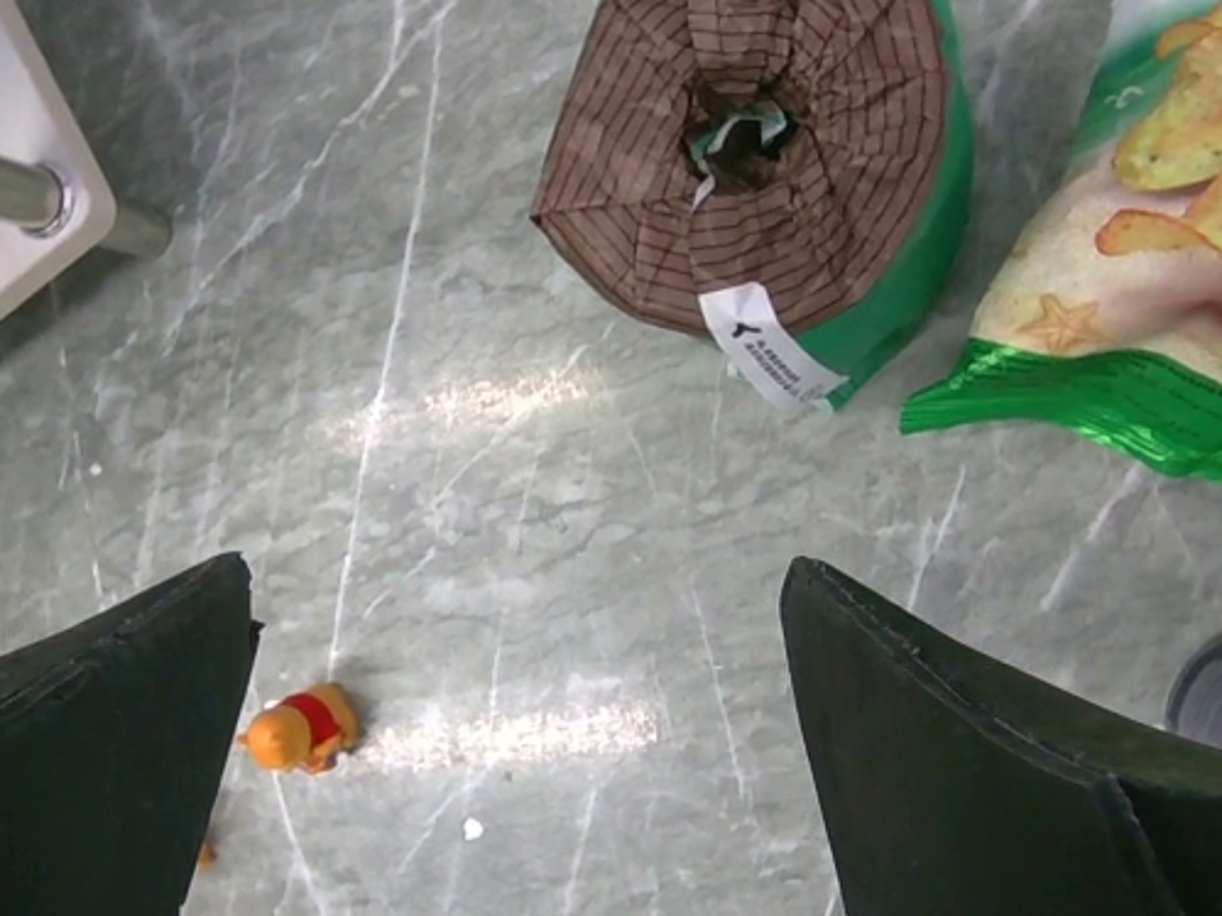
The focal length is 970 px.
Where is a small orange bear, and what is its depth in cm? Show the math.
Position in the image: (299, 731)
Endpoints: (257, 762), (352, 706)
Apparent size = sqrt((352 - 257)^2 + (762 - 706)^2) = 110 px
True size: about 4.6 cm
Depth = focal length * true size / apparent size = 970 * 4.6 / 110 = 40.6 cm
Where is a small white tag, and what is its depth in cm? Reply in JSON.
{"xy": [789, 380], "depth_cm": 28.0}
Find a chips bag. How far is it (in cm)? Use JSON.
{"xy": [1144, 322], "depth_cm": 26.4}
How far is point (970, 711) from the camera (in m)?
0.086
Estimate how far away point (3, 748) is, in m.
0.082
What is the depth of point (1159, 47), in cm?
26.9
